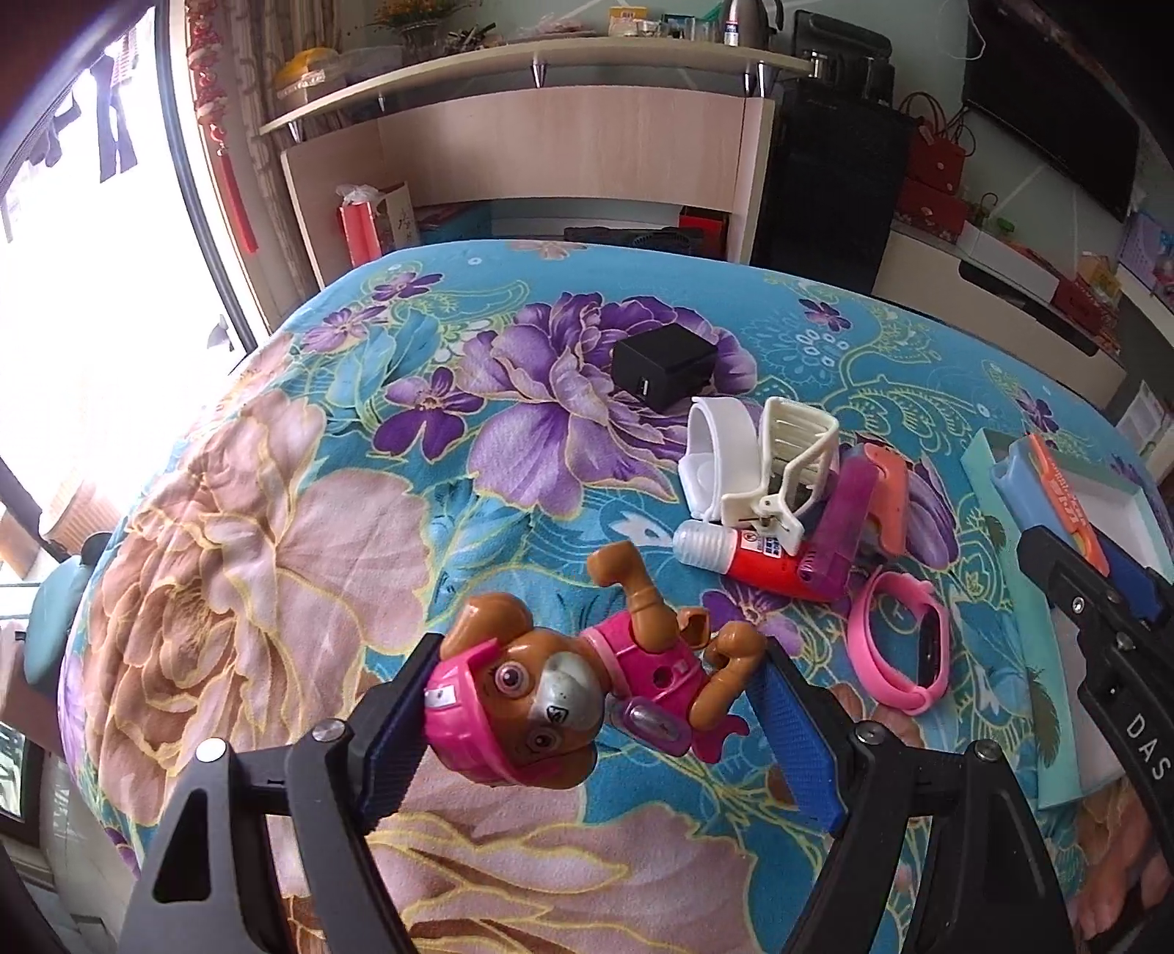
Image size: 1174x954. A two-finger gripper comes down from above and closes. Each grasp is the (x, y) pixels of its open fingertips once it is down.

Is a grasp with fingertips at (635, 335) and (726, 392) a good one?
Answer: Yes

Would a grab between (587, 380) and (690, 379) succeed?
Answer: No

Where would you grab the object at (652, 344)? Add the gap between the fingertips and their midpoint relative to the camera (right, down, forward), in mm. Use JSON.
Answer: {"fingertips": [[590, 371], [729, 358]], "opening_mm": 89, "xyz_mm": [40, -91, 254]}

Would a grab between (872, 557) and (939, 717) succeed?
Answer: No

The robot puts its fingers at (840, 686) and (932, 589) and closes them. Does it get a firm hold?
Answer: Yes

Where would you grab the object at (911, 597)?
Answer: [[850, 711], [938, 589]]

